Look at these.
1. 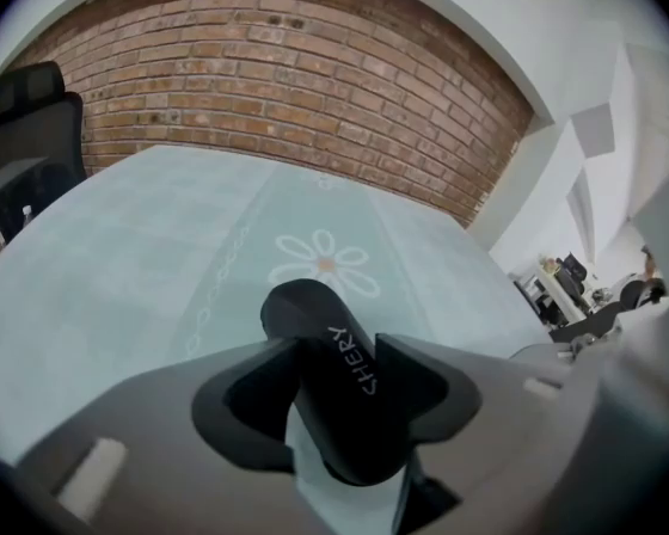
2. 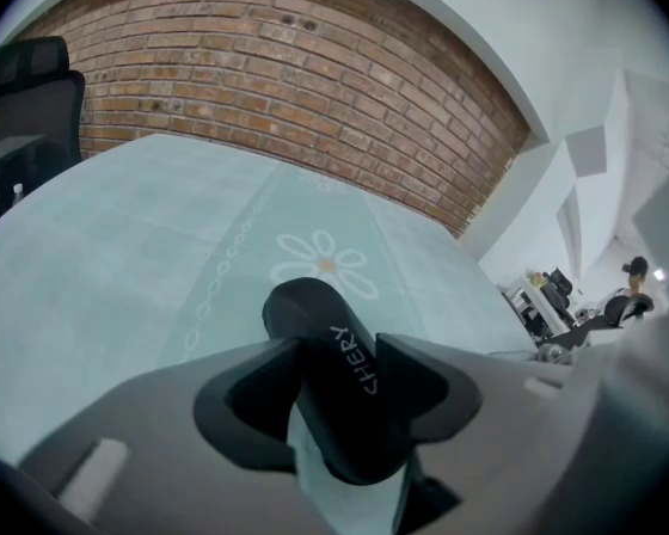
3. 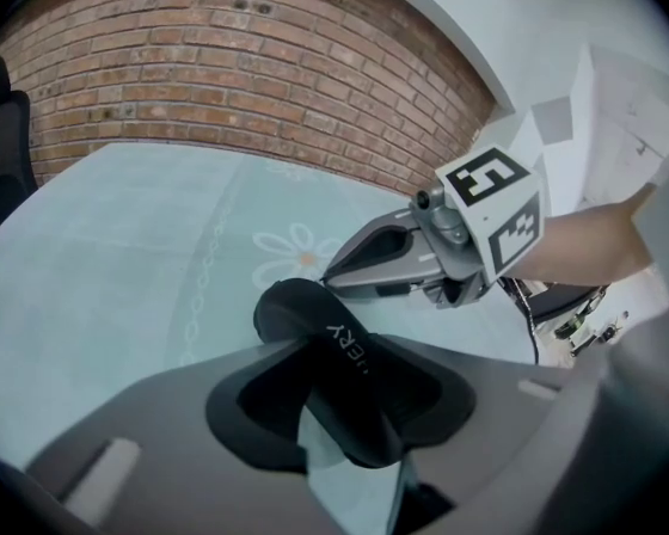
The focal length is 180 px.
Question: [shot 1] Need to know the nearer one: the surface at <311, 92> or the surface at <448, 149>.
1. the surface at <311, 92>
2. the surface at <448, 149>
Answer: 1

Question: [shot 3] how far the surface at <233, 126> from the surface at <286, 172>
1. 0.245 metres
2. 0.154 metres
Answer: 1

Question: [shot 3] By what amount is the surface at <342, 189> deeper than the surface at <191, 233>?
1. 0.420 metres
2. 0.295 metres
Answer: 2

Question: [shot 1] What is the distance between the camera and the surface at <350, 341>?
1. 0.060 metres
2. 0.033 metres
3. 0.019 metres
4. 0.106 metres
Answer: 4

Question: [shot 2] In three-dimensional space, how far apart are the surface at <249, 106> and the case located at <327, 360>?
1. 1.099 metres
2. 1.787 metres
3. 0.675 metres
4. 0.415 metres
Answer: 3

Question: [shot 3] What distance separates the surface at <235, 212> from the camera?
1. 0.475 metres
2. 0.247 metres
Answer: 2

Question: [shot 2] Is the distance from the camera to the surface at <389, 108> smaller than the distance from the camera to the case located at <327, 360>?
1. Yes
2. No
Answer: 2

